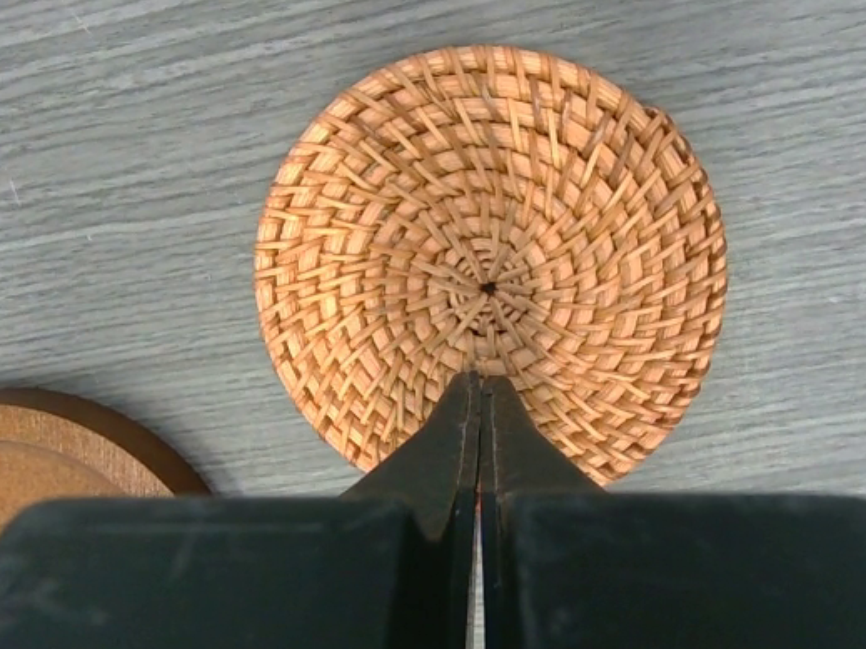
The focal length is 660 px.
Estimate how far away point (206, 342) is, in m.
0.160
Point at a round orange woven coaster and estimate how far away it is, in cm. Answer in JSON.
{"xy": [483, 211], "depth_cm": 14.3}
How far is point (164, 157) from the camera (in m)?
0.150
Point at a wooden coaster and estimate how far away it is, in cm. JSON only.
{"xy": [37, 444], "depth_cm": 15.7}
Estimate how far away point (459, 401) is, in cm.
12.5
